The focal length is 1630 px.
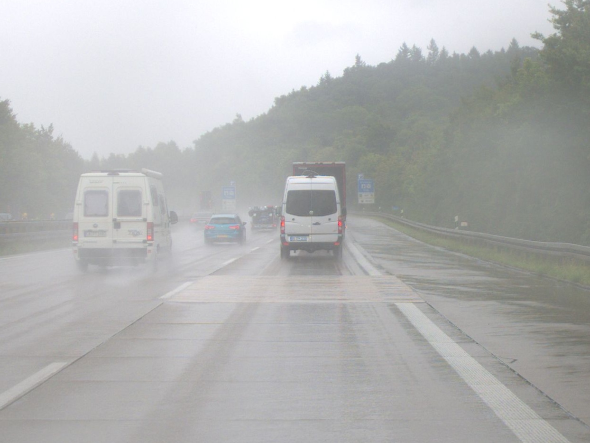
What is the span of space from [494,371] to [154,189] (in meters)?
23.2

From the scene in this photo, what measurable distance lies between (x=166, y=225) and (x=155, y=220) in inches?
18.5

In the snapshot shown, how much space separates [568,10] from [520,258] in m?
19.5

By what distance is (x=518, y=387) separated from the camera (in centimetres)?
1394

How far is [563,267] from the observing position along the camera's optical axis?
36278mm

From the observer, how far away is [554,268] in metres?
37.0

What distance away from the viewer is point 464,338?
19004mm

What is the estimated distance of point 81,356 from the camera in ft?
54.1

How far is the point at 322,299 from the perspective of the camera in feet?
164

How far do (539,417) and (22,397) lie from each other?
4122 mm

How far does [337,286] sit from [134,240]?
1315 cm

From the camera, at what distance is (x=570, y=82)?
62.6m

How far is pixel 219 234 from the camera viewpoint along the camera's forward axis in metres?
72.9

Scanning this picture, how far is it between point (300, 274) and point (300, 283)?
295mm

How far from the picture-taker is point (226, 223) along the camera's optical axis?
72989 mm

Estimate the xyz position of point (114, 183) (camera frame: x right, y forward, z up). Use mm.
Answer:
(-4207, 37923, 886)

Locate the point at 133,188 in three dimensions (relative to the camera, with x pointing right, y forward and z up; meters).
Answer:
(-3.76, 37.93, 0.75)

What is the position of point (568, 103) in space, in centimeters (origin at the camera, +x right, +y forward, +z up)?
(1002, 5945, 430)
